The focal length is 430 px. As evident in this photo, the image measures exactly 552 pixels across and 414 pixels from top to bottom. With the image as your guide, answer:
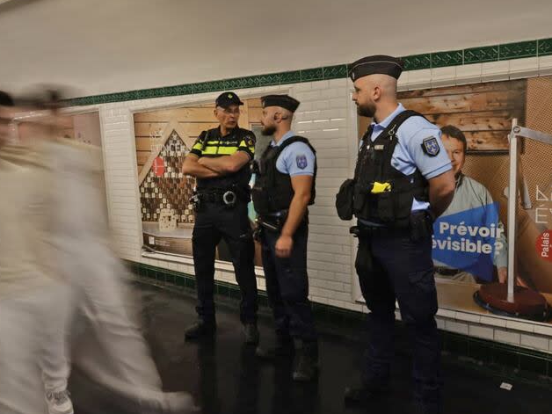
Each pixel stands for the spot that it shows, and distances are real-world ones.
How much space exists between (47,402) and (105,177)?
3.48 m

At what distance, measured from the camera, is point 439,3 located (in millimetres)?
2835

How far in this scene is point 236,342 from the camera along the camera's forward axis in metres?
3.59

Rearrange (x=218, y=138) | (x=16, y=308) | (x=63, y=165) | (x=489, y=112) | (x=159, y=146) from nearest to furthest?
(x=16, y=308), (x=63, y=165), (x=489, y=112), (x=218, y=138), (x=159, y=146)

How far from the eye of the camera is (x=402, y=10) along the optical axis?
299 centimetres

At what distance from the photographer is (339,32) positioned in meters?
3.38

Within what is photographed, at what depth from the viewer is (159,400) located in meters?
2.50

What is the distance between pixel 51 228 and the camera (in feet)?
7.06

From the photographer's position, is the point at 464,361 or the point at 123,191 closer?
the point at 464,361

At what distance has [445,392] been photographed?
2807 mm

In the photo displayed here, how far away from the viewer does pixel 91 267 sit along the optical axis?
7.54 ft

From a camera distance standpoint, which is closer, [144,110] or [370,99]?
[370,99]

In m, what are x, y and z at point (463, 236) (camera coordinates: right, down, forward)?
(1.34, 0.21, 3.08)

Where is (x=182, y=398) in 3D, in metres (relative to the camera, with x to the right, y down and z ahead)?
(-0.60, 1.23, 2.75)

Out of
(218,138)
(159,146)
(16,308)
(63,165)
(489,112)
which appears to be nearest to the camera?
(16,308)

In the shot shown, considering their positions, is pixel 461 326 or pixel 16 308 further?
pixel 461 326

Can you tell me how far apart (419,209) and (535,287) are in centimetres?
128

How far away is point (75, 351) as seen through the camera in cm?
273

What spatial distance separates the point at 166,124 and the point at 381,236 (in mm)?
3199

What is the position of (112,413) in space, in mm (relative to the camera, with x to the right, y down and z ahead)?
(-1014, 1283, 2653)

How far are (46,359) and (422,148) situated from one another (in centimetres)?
241

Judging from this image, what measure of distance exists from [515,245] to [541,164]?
553 mm

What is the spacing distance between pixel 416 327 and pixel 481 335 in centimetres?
107
